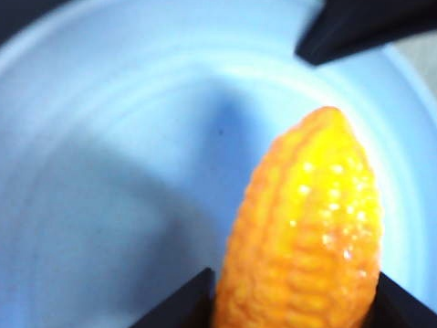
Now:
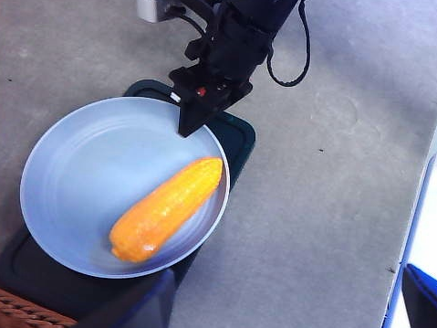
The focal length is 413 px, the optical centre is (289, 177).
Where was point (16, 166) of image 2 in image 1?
out of view
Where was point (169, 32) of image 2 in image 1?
out of view
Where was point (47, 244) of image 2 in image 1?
out of view
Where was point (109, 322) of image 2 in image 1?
on the gripper
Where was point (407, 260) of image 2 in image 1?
out of view
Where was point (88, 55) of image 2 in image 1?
out of view
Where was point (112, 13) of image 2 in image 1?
out of view
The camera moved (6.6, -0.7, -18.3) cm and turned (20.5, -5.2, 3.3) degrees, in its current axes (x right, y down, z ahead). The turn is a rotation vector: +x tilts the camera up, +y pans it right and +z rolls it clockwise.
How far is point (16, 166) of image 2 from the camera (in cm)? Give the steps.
In image 1: out of view, so can't triangulate
Depth by eye ≈ 44.7 cm
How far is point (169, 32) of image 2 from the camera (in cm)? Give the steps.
In image 1: out of view, so can't triangulate
Depth by eye ≈ 55.9 cm
